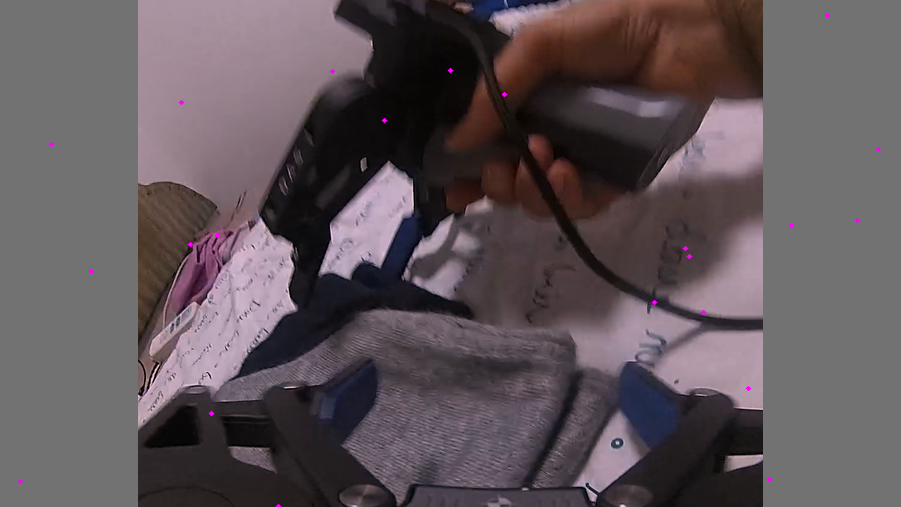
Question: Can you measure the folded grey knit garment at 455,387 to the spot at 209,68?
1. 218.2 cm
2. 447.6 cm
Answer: 1

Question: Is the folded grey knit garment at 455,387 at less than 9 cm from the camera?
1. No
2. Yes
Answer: 1

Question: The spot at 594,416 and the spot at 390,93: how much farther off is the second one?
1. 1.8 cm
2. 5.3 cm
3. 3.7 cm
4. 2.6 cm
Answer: 2

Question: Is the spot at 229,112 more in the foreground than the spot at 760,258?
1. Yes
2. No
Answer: 2

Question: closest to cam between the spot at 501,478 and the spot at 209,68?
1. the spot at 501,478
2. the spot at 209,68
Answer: 1

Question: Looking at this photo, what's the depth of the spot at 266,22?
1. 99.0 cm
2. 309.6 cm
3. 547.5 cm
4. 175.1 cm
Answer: 4

